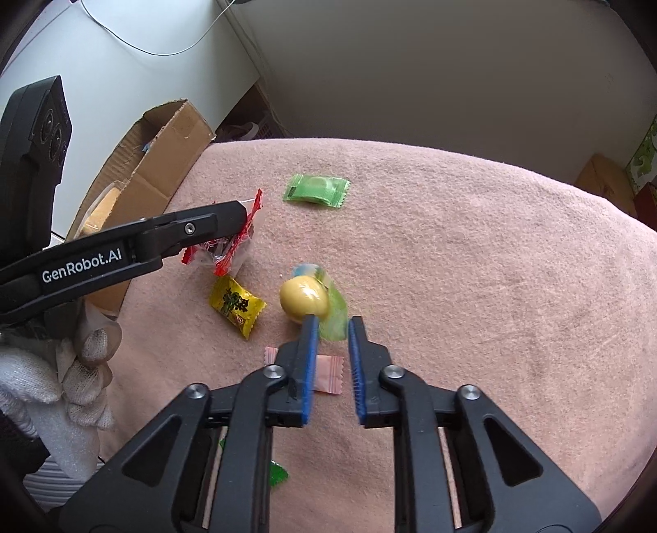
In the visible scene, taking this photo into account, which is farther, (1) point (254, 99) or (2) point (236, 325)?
(1) point (254, 99)

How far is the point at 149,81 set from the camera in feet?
1.005

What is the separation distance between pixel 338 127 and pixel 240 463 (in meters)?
0.809

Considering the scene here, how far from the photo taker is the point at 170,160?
21.8cm

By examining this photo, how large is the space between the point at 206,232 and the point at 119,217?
0.162 meters

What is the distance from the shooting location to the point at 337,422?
122 millimetres

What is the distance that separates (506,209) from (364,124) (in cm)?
63.4

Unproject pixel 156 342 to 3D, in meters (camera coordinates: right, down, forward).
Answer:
(-0.152, 0.073, 0.175)

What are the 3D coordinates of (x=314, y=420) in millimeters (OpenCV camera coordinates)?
(-9, 94, 125)

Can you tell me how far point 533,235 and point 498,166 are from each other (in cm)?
5.9

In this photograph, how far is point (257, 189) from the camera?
20.0 cm

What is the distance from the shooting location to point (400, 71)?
450 millimetres

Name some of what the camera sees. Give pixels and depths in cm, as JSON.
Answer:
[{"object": "cardboard box", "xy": [160, 164], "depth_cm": 20.8}, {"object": "green packet", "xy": [316, 191], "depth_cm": 17.6}, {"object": "yellow packet", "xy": [236, 306], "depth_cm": 15.4}, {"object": "pink sachet", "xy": [329, 375], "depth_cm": 13.1}, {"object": "pink cloth", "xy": [472, 267], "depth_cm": 13.2}, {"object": "round yellow sweet", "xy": [304, 297], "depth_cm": 12.7}]

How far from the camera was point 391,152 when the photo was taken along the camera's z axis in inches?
7.02

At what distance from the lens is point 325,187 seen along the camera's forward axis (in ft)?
0.578

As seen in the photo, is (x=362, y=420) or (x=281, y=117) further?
(x=281, y=117)

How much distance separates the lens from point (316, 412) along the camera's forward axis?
127 mm

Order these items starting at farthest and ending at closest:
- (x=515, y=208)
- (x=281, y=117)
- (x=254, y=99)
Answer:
(x=281, y=117) → (x=254, y=99) → (x=515, y=208)
